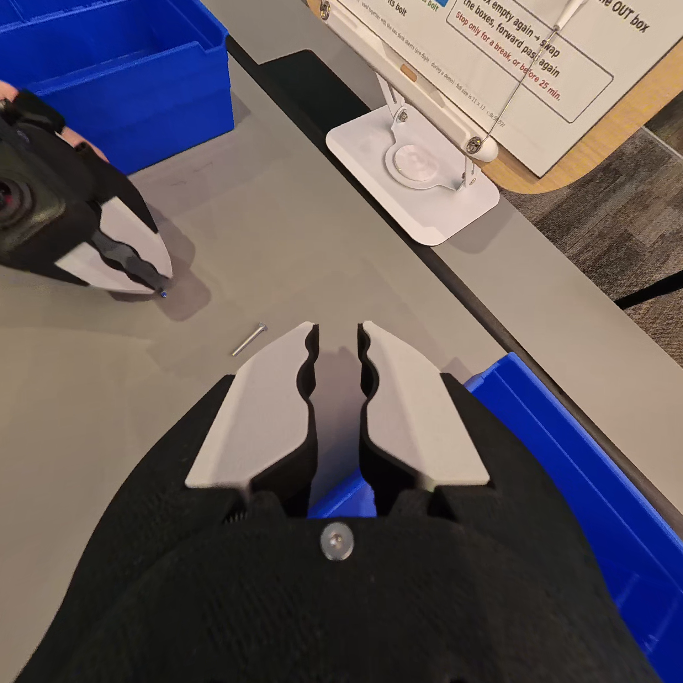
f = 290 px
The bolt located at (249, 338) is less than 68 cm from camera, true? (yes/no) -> Yes.
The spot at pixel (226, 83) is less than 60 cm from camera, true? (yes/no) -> Yes.
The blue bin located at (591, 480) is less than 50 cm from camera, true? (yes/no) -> Yes.
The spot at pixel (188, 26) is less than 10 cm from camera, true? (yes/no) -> No.
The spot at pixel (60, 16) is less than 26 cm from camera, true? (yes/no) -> No.
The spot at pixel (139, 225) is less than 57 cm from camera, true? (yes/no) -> Yes.
